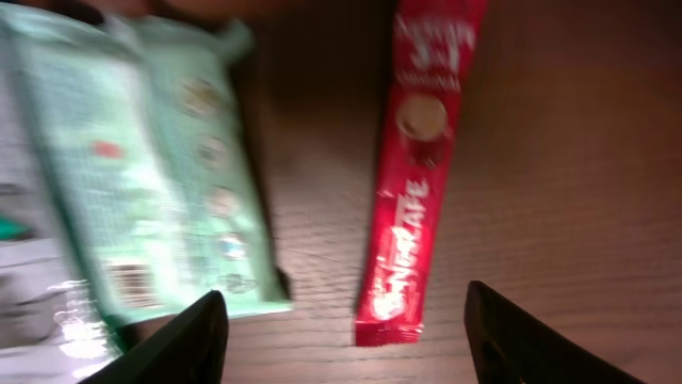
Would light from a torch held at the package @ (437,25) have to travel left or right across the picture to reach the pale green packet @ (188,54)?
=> Left.
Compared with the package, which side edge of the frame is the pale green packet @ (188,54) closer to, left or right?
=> Left.
